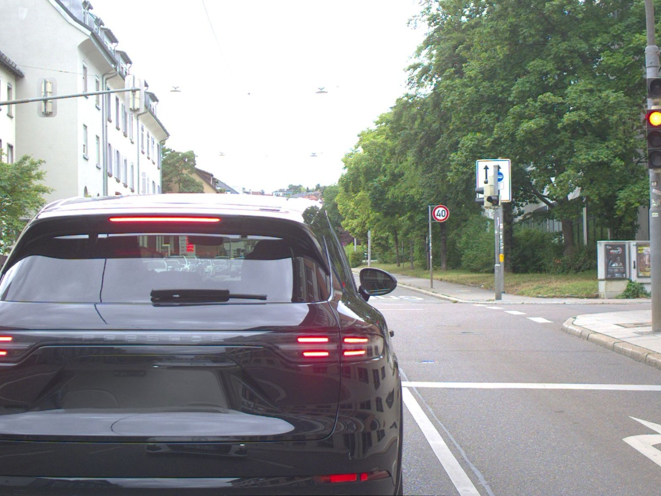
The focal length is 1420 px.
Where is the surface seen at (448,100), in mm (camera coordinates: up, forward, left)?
(5527, 53439, -4442)

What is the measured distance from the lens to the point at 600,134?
1773 inches

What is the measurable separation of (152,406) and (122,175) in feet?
246

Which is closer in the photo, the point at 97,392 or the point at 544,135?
the point at 97,392

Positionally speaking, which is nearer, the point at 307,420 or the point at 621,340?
the point at 307,420

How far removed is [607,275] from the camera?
4406cm

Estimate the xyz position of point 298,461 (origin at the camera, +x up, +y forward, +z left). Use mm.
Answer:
(-806, 5372, 124)

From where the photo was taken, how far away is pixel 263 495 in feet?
17.4

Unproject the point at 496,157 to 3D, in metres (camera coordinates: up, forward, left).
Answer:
(2.76, 43.40, -5.10)

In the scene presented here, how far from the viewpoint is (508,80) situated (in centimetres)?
4365

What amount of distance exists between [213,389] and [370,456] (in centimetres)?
65

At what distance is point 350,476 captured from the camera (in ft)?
17.6

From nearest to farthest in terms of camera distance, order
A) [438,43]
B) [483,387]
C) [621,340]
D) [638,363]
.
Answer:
[483,387] < [638,363] < [621,340] < [438,43]

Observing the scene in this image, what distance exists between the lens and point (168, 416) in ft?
17.5

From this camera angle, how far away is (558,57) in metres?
42.5

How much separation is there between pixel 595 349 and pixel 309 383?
46.3 ft

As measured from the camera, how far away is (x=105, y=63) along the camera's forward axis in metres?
73.4

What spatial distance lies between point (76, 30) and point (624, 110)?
1406 inches

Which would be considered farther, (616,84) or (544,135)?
(544,135)

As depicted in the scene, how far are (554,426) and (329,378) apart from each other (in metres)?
6.27

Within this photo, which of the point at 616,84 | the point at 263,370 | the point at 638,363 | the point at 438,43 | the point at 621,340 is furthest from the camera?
the point at 438,43

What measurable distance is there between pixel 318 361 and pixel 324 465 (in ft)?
1.32

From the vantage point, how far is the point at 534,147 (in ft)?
138
